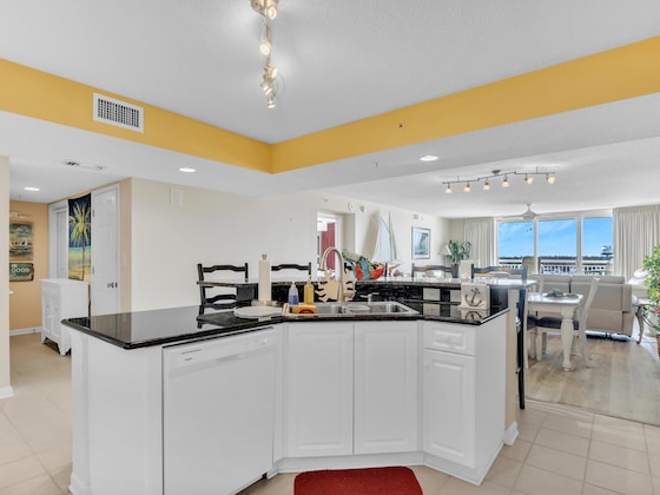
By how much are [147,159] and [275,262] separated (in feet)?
8.61

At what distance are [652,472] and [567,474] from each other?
0.48 m

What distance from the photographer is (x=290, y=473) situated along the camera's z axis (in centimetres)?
211

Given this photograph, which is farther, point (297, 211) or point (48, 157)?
point (297, 211)

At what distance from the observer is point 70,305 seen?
15.5 feet

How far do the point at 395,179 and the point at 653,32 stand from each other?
3.47m

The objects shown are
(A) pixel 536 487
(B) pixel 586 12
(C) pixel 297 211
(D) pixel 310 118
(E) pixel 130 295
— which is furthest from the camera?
(C) pixel 297 211

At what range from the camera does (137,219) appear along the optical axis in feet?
13.3

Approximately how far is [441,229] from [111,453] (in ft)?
30.8

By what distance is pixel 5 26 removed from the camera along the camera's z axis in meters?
1.74

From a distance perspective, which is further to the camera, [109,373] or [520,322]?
[520,322]

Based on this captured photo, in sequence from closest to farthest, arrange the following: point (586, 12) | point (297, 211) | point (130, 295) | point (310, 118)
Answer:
point (586, 12) → point (310, 118) → point (130, 295) → point (297, 211)

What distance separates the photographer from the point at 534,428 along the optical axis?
8.73ft

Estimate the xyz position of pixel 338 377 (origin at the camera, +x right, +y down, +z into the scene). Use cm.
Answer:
(5, 72, 210)

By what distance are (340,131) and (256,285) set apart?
53.9 inches

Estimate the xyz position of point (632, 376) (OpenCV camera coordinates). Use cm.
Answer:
(299, 128, 375)

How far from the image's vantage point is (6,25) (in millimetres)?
1729

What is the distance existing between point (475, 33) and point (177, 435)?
87.9 inches

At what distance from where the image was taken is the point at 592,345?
5.06 meters

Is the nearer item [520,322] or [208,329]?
[208,329]

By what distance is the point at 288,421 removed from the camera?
2.09 metres

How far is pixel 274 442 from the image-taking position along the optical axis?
2037 mm

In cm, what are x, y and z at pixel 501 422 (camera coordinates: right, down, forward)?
(106, 108, 236)
